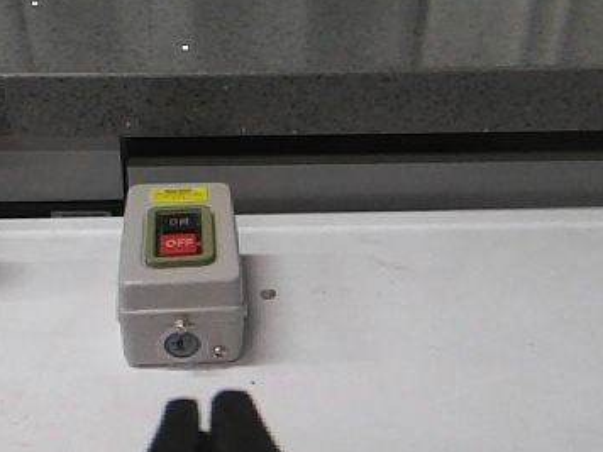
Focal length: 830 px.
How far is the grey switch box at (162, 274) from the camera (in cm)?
37.4
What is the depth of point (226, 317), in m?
0.38
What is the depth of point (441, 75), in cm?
47.2
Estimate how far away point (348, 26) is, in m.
0.55
